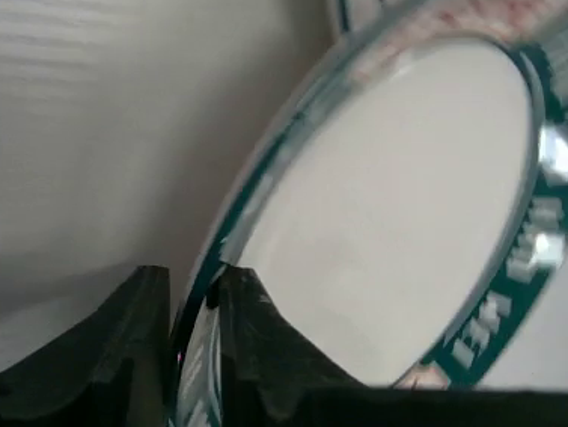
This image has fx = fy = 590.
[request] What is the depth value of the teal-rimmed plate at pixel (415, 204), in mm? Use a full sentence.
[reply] In this image, the depth of the teal-rimmed plate at pixel (415, 204) is roughly 219 millimetres.
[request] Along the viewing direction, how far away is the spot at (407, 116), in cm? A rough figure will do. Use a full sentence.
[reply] Looking through the camera, the spot at (407, 116) is about 20 centimetres away.
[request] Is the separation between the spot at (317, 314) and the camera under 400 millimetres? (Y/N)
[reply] Y
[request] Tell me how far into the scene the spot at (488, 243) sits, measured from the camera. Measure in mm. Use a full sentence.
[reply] The camera is separated from the spot at (488, 243) by 257 millimetres.
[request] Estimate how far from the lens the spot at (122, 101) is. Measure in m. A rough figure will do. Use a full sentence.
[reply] Measured from the camera, the spot at (122, 101) is 0.13 metres away.
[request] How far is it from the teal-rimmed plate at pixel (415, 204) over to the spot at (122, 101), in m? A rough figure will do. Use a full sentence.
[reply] From the teal-rimmed plate at pixel (415, 204) to the spot at (122, 101) it is 0.12 metres.
